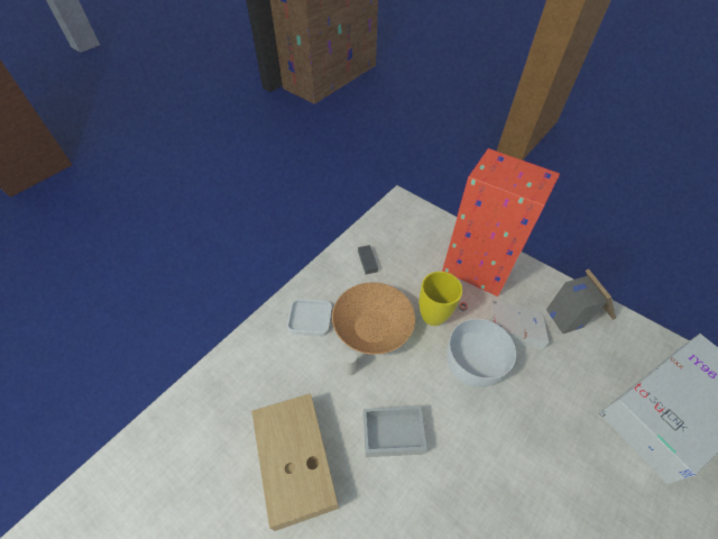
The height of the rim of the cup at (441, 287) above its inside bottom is 7.7 cm.
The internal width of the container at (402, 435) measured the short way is 4.7 cm.
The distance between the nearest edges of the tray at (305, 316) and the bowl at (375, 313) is 1.9 cm.
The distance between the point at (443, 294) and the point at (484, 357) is 11.2 cm.
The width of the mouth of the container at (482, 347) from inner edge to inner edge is 9.1 cm.
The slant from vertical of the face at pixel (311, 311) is 90°.
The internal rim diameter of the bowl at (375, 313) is 12.2 cm.
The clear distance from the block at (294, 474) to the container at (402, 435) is 4.9 cm.
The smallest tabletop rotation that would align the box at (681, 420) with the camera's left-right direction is 32°.
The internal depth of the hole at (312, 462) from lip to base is 1.8 cm.
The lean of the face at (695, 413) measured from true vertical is 90°.
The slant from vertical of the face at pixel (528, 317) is 70°.
